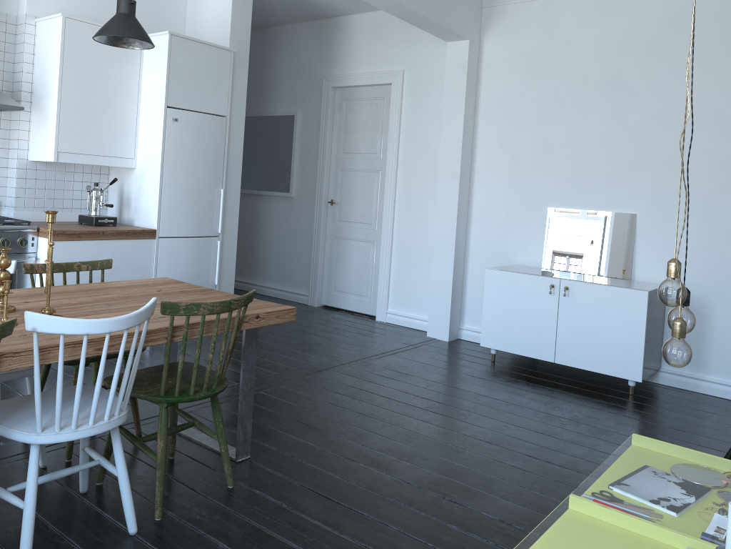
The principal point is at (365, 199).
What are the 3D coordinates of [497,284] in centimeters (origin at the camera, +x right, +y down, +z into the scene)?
(102, 66, 487)

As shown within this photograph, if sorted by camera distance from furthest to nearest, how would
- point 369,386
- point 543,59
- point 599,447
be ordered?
1. point 543,59
2. point 369,386
3. point 599,447

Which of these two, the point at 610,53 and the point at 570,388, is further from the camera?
the point at 610,53

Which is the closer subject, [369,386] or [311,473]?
[311,473]

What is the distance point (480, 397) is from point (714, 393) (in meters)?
1.75

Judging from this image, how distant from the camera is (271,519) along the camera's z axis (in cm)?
241

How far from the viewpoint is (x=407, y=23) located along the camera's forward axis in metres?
6.14

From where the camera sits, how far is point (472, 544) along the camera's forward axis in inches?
91.6

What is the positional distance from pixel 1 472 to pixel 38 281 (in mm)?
1838

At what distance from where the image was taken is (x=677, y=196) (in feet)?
15.2

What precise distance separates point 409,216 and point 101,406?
4.08m

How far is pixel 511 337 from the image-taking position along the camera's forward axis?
4.79 meters

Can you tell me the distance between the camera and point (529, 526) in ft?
8.11

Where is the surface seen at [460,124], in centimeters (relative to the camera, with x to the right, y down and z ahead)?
(83, -66, 552)

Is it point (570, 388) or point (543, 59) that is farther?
point (543, 59)

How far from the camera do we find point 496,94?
5.54m

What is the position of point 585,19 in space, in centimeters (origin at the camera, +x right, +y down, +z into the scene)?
(177, -145, 508)

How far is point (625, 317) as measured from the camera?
14.0 feet

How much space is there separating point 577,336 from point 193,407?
8.73 feet

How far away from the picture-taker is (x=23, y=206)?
4650 mm

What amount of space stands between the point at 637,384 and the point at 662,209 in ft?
4.27

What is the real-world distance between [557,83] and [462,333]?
2317mm

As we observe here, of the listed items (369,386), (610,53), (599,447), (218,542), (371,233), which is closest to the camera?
(218,542)
